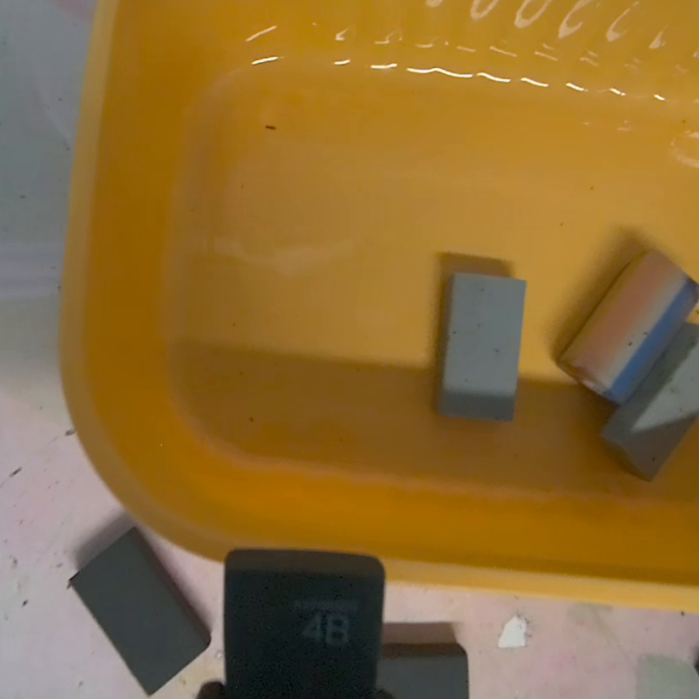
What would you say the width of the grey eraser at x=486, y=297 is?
~0.025 m
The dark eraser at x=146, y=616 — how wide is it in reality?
~0.027 m
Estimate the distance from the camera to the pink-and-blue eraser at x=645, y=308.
~0.181 m
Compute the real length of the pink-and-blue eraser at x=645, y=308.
~0.046 m
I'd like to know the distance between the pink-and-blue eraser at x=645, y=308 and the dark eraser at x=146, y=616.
~0.184 m
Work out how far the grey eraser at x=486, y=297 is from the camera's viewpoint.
~0.185 m
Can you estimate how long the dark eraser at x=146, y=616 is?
~0.044 m
